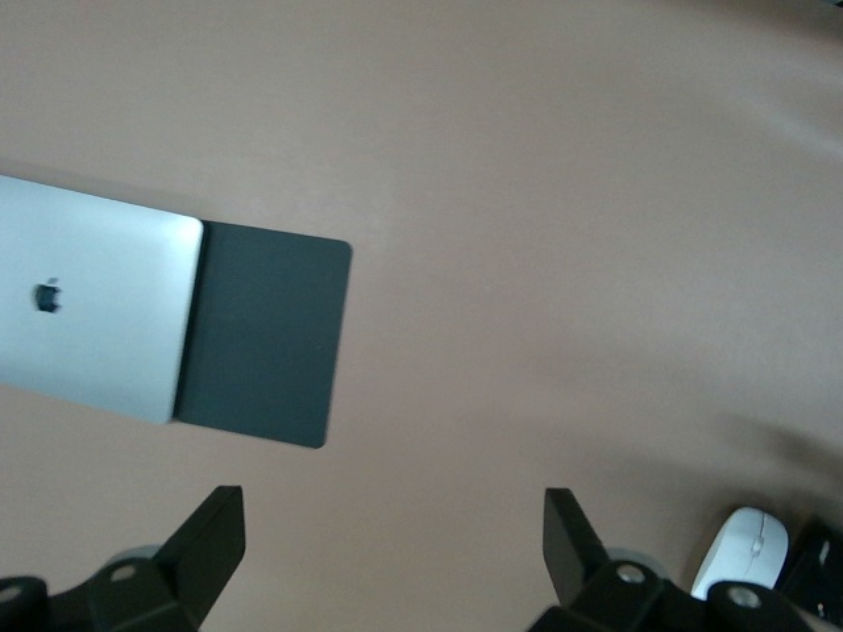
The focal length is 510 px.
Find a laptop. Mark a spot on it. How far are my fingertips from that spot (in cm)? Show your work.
Where the fingertips would meet: pixel (393, 514), depth ≈ 16.4 cm
Laptop: pixel (98, 273), depth ≈ 50.6 cm
Ahead = object depth - fingertip depth = 50.6 - 16.4 = 34.2 cm
Right of the fingertips ≈ -31.7 cm
Down from the fingertips ≈ -11.1 cm
Distance = sqrt(ahead^2 + right^2 + down^2) = sqrt(34.2^2 + (-31.7)^2 + (-11.1)^2) = 47.9 cm
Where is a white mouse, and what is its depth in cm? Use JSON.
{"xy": [747, 552], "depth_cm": 45.7}
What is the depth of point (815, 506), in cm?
47.4
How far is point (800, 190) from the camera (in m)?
0.454
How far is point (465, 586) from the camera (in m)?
0.508
